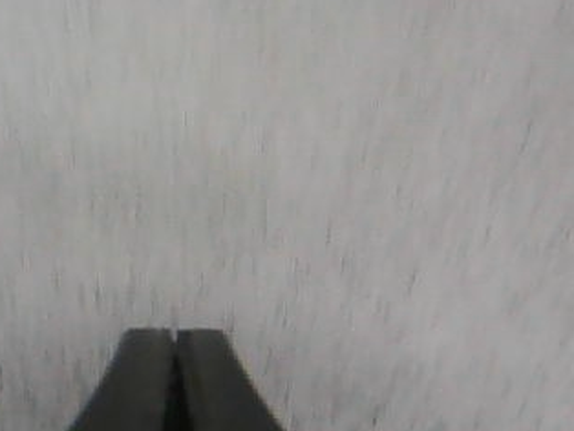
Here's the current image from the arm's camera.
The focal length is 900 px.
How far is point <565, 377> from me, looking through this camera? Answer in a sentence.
Point <565, 377> is at a depth of 0.326 m.

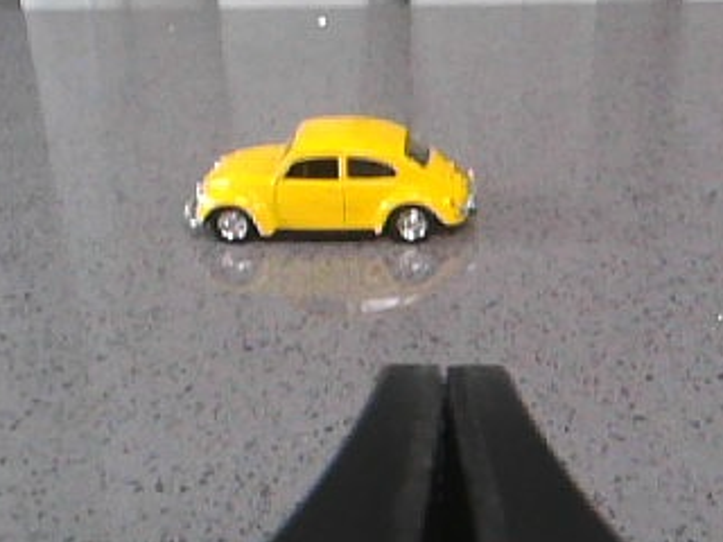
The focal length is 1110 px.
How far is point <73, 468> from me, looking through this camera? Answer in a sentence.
Point <73, 468> is at a depth of 0.314 m.

